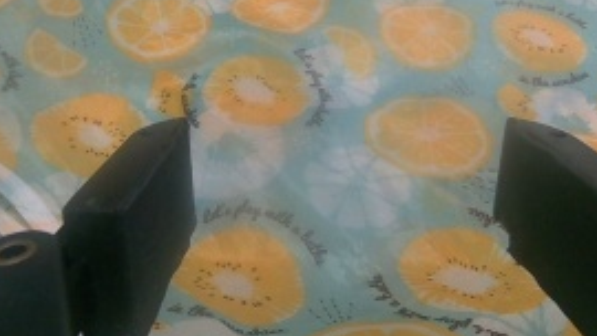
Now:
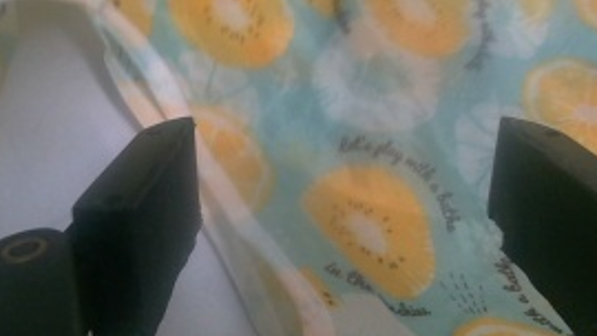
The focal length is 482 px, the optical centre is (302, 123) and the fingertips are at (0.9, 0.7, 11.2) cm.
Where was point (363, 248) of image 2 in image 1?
[227, 296]
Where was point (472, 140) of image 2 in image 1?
[322, 181]
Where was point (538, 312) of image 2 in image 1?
[408, 309]
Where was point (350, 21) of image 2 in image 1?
[198, 116]
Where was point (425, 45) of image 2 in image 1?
[268, 117]
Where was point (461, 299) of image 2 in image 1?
[326, 316]
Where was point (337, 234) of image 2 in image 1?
[199, 288]
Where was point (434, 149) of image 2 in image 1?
[288, 196]
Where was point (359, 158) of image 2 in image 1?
[222, 223]
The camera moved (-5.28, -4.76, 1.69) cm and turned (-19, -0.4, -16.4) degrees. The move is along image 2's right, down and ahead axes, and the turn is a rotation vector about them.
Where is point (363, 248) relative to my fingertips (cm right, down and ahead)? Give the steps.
Same point in image 1: (227, 296)
Lens distortion: small
Corrected for the turn = (227, 296) rotated by (19, 0.4, 16.4) degrees = (213, 105)
Shift in x = 213 - 363 = -150 px
Pixels from centre = 213 - 302 = -89 px
Depth = (focal length * move right - pixels from centre * move ahead) / shift = (482 * (-5.28) - (-89) * 1.69) / (-150) = (-2544.96 - (-150.41)) / (-150) = -2394.55 / (-150) = 16.0 cm
Right of the camera = (x - centre x) * depth / focal length = (363 - 302) * 16.0 / 482 = 2.0 cm
Down from the camera = (y - centre y) * depth / focal length = (248 - 123) * 16.0 / 482 = 4.1 cm
From the fingertips = (right, down, depth) - fingertips = (2.0, 4.1, 16.0) - (0.9, 0.7, 11.2) = (1.1, 3.4, 4.8) cm
Between the fingers? no
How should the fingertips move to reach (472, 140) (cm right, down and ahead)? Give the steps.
Same point in image 1: (322, 181)
Lens distortion: small
Corrected for the turn = (322, 181) rotated by (19, 0.4, 16.4) degrees = (331, 25)
Shift in x = 331 - 472 = -141 px
Pixels from centre = 331 - 302 = 29 px
Depth = (focal length * move right - pixels from centre * move ahead) / shift = (482 * (-5.28) - 29 * 1.69) / (-141) = (-2544.96 - 49.01) / (-141) = -2593.97 / (-141) = 18.4 cm
Right of the camera = (x - centre x) * depth / focal length = (472 - 302) * 18.4 / 482 = 6.5 cm
Down from the camera = (y - centre y) * depth / focal length = (140 - 123) * 18.4 / 482 = 0.6 cm
From the fingertips = (right, down, depth) - fingertips = (6.5, 0.6, 18.4) - (0.9, 0.7, 11.2) = (5.6, -0.1, 7.2) cm
Between the fingers? no
